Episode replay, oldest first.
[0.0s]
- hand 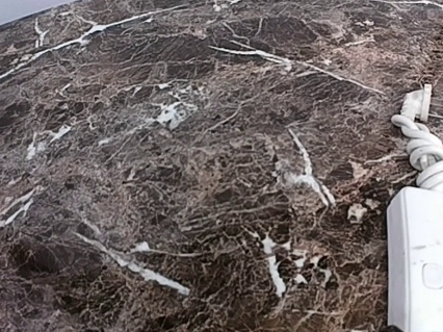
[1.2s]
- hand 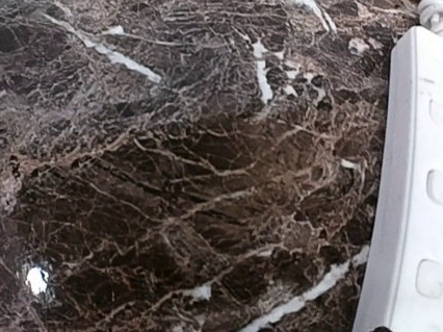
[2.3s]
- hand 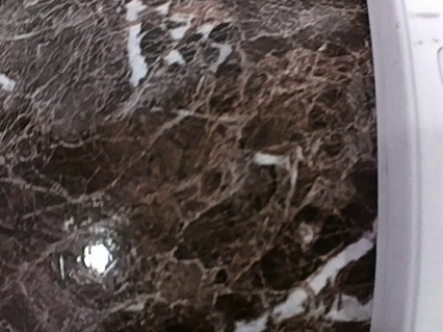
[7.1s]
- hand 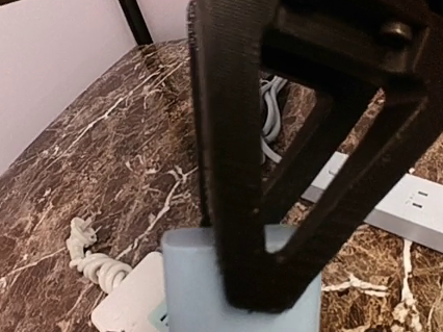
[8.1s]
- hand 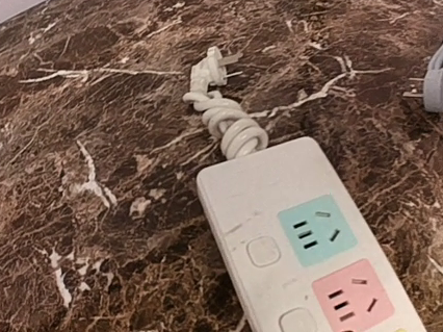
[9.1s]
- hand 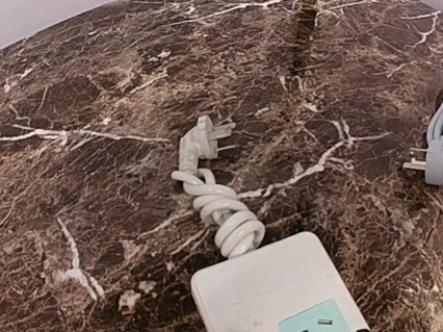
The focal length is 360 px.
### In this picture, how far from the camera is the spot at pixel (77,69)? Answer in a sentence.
The spot at pixel (77,69) lies at roughly 0.351 metres from the camera.

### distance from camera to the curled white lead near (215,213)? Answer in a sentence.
From the lens, the curled white lead near (215,213) is about 0.218 metres away.

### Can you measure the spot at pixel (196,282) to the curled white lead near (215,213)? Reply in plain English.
Straight-line distance, the spot at pixel (196,282) to the curled white lead near (215,213): 0.049 metres.

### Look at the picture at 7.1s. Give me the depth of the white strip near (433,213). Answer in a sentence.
The white strip near (433,213) sits 0.224 metres from the camera.

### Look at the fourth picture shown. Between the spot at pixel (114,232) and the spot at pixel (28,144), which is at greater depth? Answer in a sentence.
Measured from the camera, the farther of the spot at pixel (114,232) and the spot at pixel (28,144) is the spot at pixel (28,144).

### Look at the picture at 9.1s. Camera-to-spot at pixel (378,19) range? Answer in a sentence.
The spot at pixel (378,19) has a depth from the camera of 0.440 metres.

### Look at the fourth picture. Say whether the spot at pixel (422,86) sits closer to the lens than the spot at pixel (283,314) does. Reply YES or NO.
YES

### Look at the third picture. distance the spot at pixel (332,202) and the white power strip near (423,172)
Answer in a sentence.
The white power strip near (423,172) lies at a distance from the spot at pixel (332,202) of about 0.035 metres.

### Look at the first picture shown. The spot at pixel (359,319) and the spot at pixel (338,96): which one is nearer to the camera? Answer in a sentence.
Comparing the spot at pixel (359,319) with the spot at pixel (338,96), the nearer to the camera is the spot at pixel (359,319).

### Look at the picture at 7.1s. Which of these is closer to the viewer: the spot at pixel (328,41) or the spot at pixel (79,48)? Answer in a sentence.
From the camera's viewpoint, the closer of the spot at pixel (328,41) and the spot at pixel (79,48) is the spot at pixel (328,41).

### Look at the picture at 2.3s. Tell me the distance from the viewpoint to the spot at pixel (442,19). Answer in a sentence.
Measured from the camera, the spot at pixel (442,19) is 0.085 metres away.

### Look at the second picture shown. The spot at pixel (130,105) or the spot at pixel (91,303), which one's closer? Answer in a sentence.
Between the spot at pixel (91,303) and the spot at pixel (130,105), the one closer to the camera is the spot at pixel (91,303).

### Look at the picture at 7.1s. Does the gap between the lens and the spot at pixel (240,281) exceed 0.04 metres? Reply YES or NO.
YES

